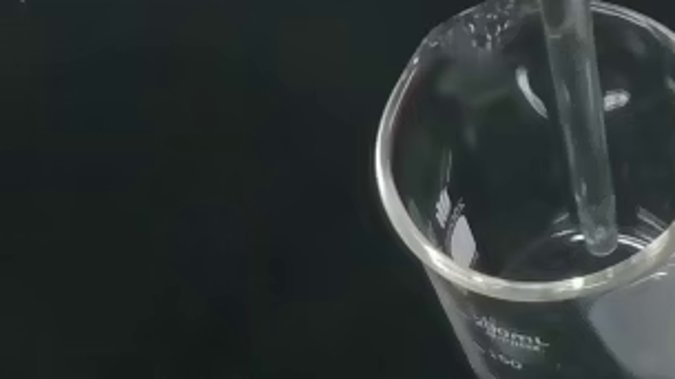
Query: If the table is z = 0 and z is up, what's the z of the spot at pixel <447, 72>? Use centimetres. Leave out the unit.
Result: 9
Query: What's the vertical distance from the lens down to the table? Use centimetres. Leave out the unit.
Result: 33
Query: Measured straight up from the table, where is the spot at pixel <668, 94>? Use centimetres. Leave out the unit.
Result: 9
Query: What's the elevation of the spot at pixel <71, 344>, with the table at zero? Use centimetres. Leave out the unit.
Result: 0
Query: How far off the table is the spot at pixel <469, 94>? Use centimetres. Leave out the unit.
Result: 8
